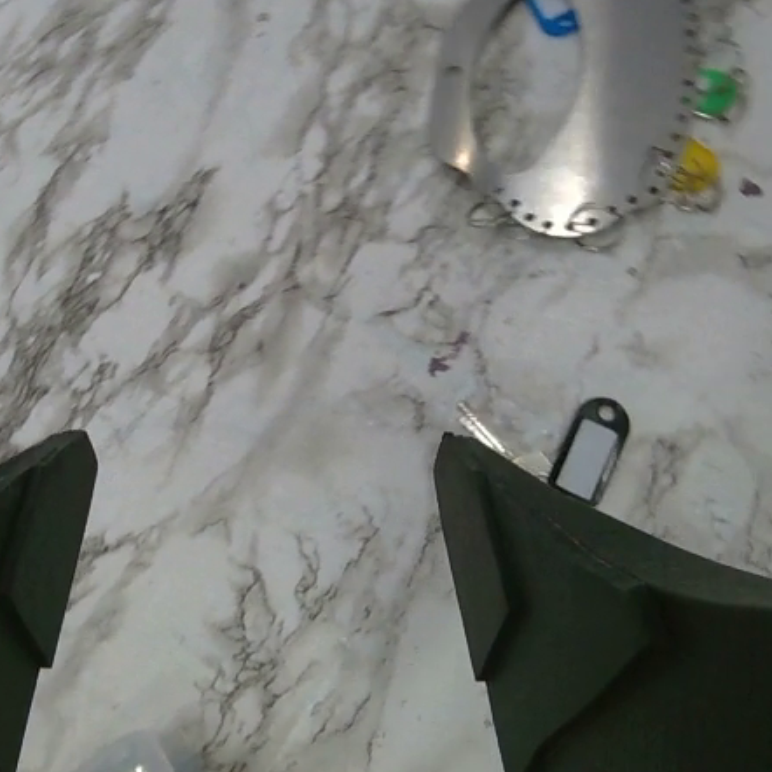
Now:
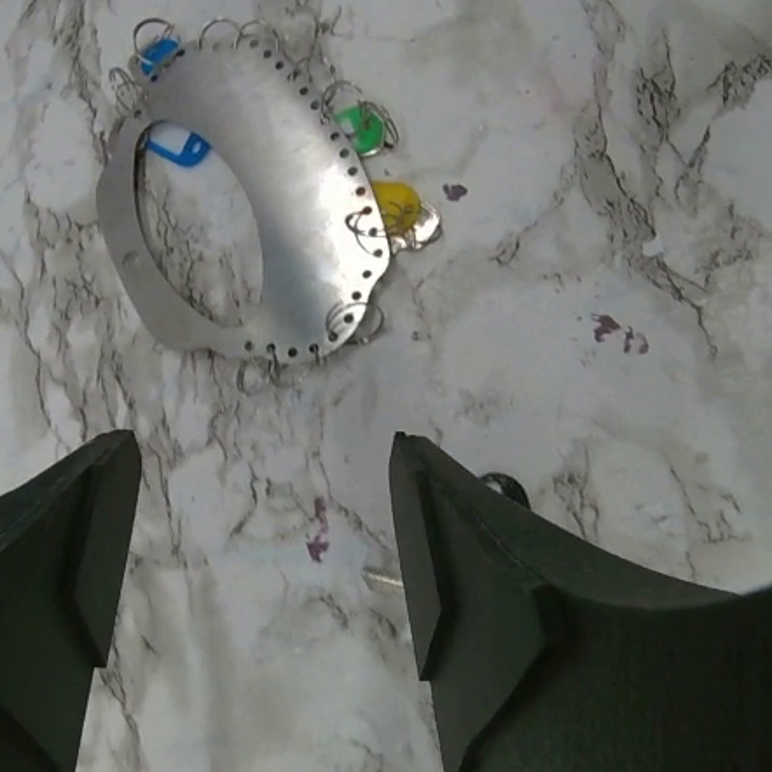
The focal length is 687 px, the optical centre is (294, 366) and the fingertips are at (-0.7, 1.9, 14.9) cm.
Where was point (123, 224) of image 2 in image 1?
[465, 43]
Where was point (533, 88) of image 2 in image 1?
out of view
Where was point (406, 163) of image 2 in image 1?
[727, 142]
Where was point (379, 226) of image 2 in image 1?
[670, 172]
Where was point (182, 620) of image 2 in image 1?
[298, 347]
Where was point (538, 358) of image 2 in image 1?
[717, 350]
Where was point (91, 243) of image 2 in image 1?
[426, 42]
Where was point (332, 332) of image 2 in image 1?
[571, 222]
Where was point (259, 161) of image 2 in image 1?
[610, 65]
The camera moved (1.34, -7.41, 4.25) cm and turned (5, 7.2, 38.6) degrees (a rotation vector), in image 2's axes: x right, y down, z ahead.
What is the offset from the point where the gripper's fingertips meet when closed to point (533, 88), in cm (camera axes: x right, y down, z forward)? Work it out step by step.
In image 1: out of view, so can't triangulate
Depth ≈ 27.1 cm
Right of the camera ≈ 9.5 cm
Down from the camera ≈ -11.1 cm
From the fingertips = (right, down, depth) - fingertips = (9.5, -11.1, 27.1) - (-0.7, 1.9, 14.9) = (10.2, -13.0, 12.2) cm
Is that point where the fingertips would close? no
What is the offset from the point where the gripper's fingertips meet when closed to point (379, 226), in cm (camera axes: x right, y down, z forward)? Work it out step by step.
In image 1: (670, 172)
Lens distortion: small
With the camera's turn undone = (670, 172) rotated by (-5, -7.2, -38.6) degrees = (395, 88)
Disparity in y = 88 - 226 = -138 px
Pixels from centre = 88 - 366 = -278 px
Depth = (focal length × move down - pixels from centre × move ahead) / disparity = (687 × (-7.41) - (-278) × 4.25) / (-138) = (-5090.67 - (-1181.5)) / (-138) = -3909.17 / (-138) = 28.3 cm
Right of the camera = (x - centre x) × depth / focal length = (379 - 294) × 28.3 / 687 = 3.5 cm
Down from the camera = (y - centre y) × depth / focal length = (226 - 366) × 28.3 / 687 = -5.8 cm
From the fingertips = (right, down, depth) - fingertips = (3.5, -5.8, 28.3) - (-0.7, 1.9, 14.9) = (4.2, -7.7, 13.4) cm
Is that point where the fingertips would close? no
